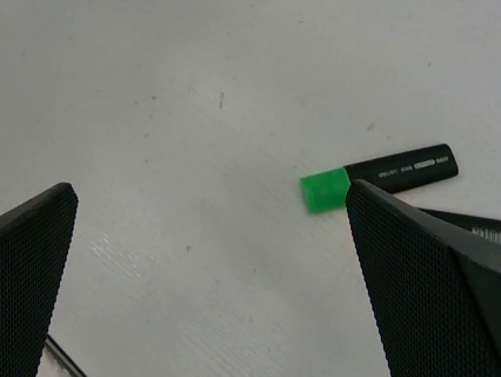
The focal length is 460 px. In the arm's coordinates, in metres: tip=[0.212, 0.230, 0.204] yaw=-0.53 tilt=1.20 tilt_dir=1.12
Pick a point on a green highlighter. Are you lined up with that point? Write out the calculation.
Green highlighter: at (408, 170)
Going straight down, the gripper lands at: (268, 235)
Gap right in the image: about 0.098 m
Gap up in the image: about 0.040 m
Image right, in the arm's axes = (cos(yaw), sin(yaw)) = (cos(-0.53), sin(-0.53)) = (0.863, -0.506)
Image up, in the arm's axes = (-sin(yaw), cos(yaw)) = (0.506, 0.863)
Move = gap right * image right + gap up * image up = 0.098 * (0.863, -0.506) + 0.040 * (0.506, 0.863) = (0.105, -0.015) m
New position = tip + move = (0.212, 0.230) + (0.105, -0.015) = (0.317, 0.215) m
Distance to move = sqrt(0.105^2 + (-0.015)^2) = 0.106 m
Lined up (within 0.02 m)? 0.106 >= 0.02, so no
